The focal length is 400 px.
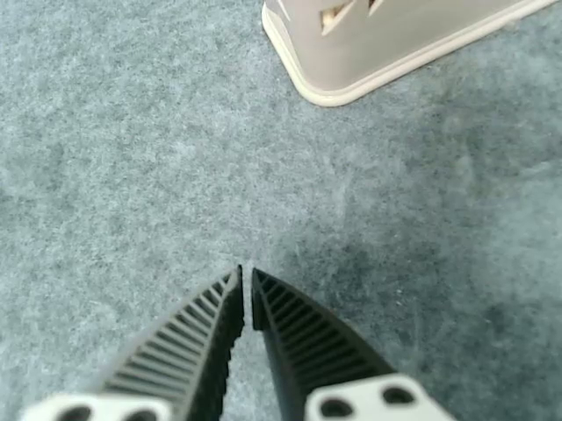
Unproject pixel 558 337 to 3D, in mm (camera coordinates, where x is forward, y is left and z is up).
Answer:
(125, -90, -41)

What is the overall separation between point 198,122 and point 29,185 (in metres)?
0.078

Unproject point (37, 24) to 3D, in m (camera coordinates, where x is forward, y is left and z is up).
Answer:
(0.196, 0.115, 0.089)

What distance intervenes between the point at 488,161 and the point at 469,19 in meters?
0.050

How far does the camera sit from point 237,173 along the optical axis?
153 mm

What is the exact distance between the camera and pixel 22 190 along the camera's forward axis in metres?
0.171

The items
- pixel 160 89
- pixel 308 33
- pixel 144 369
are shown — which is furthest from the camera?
pixel 160 89

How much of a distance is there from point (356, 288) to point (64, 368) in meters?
0.112

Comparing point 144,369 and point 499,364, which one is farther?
point 499,364

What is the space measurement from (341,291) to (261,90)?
8.4cm

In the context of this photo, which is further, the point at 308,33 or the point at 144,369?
the point at 308,33

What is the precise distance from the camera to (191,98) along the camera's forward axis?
0.166 meters

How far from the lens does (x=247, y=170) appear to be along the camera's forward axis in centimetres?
15.3

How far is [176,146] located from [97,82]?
0.171 ft

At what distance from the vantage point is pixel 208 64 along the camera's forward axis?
0.168m

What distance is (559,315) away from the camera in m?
0.126

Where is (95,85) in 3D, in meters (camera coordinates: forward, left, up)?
(0.178, 0.079, 0.053)

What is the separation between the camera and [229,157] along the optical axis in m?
0.156

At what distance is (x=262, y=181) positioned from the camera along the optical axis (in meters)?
0.151

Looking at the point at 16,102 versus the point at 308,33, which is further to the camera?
the point at 16,102

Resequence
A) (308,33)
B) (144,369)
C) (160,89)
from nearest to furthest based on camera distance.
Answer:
(144,369) → (308,33) → (160,89)

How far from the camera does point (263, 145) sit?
0.505 feet

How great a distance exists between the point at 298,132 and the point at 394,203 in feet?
0.147
